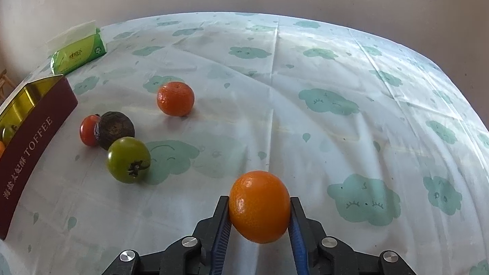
Prompt: In this image, is the small orange fruit at [260, 208] narrower than 0.7 in?
A. No
B. Yes
Response: A.

Prompt: I need to know which of the green tomato at [129, 159] and the small orange fruit at [260, 208] is farther from the camera.
A. the small orange fruit
B. the green tomato
Response: B.

Prompt: What's the distance from my viewpoint to the red tomato at [88, 125]?
A. 11.7 in
B. 3.1 in
C. 6.0 in
Response: C.

